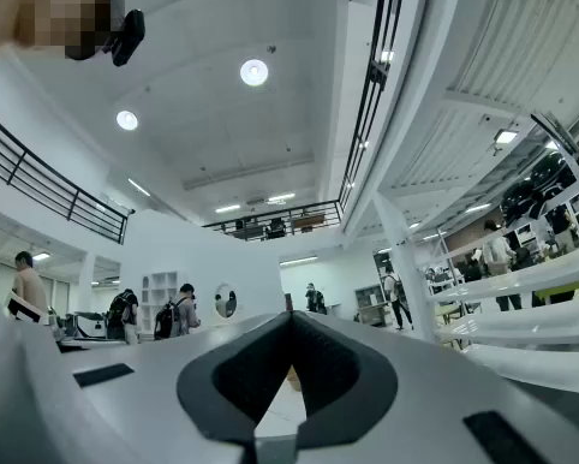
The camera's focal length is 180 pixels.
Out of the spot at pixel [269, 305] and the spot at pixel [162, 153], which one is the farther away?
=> the spot at pixel [162, 153]
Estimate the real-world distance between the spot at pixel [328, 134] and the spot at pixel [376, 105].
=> 249 cm
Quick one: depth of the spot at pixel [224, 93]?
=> 401 cm
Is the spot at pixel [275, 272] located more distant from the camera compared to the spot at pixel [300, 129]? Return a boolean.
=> false
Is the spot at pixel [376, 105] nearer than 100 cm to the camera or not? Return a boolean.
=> false
